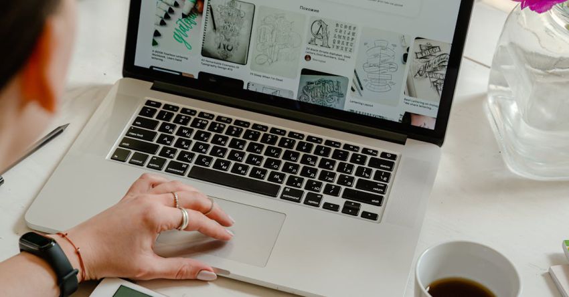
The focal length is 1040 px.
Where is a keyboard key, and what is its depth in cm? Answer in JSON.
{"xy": [234, 181], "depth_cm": 102.0}
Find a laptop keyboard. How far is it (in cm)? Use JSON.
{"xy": [260, 160], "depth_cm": 104.0}
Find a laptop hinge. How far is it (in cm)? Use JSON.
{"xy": [280, 113], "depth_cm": 109.2}
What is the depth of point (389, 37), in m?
1.047
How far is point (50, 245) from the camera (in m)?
0.917
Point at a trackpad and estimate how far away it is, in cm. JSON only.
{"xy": [239, 247], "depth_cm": 96.2}
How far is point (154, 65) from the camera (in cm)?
111.2
